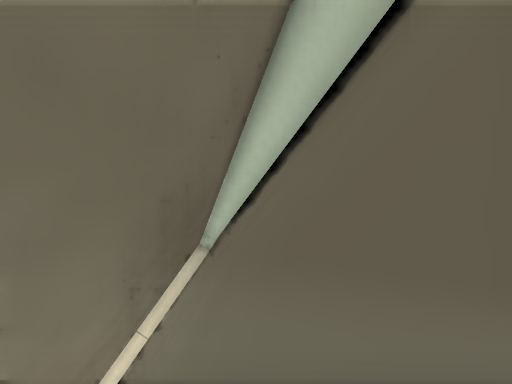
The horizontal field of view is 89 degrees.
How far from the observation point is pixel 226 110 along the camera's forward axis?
0.836 ft

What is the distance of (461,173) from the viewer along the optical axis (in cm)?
2.9

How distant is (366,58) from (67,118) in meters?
0.226

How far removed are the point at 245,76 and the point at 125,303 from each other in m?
0.426

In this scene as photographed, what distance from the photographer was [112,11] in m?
0.076

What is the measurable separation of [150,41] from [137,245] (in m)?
0.225

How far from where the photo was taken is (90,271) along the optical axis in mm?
196

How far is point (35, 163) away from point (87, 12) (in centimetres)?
5.0

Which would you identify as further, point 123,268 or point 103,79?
point 123,268

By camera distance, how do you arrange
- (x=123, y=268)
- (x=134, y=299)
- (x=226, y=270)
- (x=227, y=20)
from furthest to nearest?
(x=134, y=299) > (x=123, y=268) > (x=226, y=270) > (x=227, y=20)

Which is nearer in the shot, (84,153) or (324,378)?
(324,378)

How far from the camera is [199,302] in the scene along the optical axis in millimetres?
195

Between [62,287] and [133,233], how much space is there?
0.072 meters

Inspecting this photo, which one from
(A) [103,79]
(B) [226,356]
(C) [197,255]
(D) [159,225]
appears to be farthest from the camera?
(C) [197,255]

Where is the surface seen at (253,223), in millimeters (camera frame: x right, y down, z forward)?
(-2, 25, 204)

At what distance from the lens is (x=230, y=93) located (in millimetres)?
231

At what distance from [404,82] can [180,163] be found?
19.0 centimetres

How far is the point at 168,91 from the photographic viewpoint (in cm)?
13.3

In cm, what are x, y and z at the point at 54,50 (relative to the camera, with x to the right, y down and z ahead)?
(-5.2, -3.7, 6.8)

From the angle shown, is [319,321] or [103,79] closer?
[319,321]

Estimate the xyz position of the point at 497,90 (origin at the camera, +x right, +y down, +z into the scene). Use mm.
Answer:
(30, -13, 32)

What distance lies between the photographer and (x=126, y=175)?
5.89 inches

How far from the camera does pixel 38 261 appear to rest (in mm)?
124
